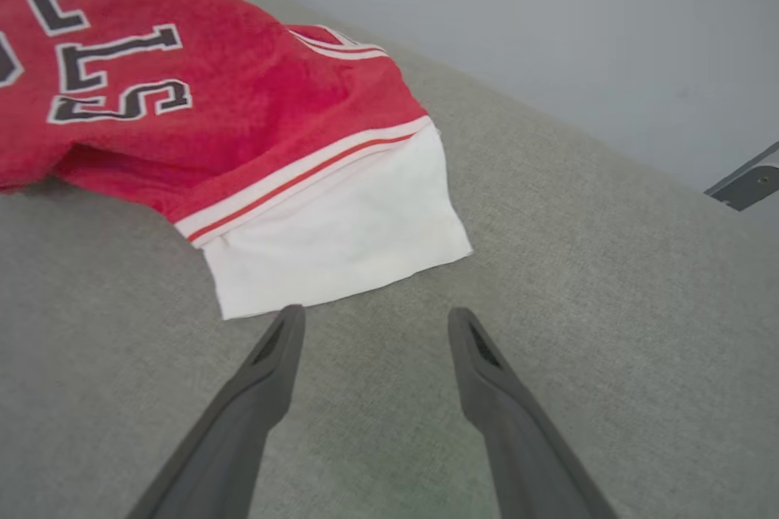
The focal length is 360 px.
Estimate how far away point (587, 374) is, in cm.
19.1
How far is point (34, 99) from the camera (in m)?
0.165
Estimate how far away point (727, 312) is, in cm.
21.8
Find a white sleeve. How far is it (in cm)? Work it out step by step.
Pixel: (334, 246)
Edge pixels: (211, 274), (447, 190)
Apparent size = √((447 − 211)² + (274 − 190)²) = 251 px
Real size ≈ 14.0 cm
Distance from the camera = focal length × real size / apparent size = 360 × 14.0 / 251 = 20.1 cm
